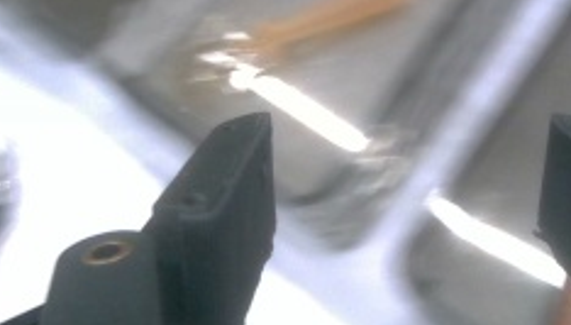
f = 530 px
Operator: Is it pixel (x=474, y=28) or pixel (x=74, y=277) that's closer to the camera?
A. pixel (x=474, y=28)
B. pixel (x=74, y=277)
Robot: B
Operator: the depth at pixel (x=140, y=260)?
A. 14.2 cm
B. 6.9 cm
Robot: B
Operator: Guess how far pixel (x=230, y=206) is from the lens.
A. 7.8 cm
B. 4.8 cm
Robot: A
